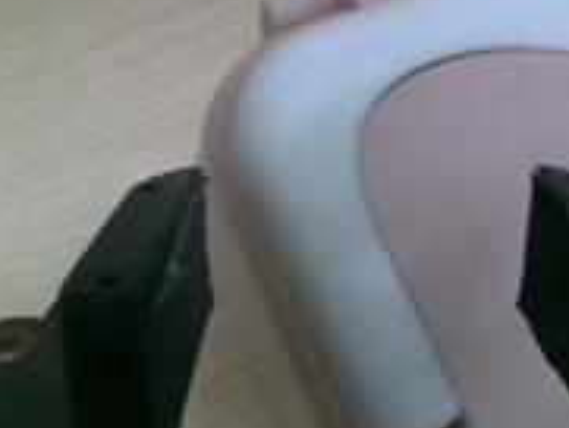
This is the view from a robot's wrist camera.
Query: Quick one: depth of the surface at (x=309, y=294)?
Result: 12.8 cm
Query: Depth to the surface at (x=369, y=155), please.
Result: 13.0 cm
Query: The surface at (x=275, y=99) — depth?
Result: 12.6 cm
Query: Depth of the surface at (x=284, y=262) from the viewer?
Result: 12.9 cm
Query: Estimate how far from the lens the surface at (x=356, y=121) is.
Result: 12.9 cm
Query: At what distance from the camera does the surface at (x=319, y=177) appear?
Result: 12.7 cm
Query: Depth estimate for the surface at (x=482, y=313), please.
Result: 12.0 cm
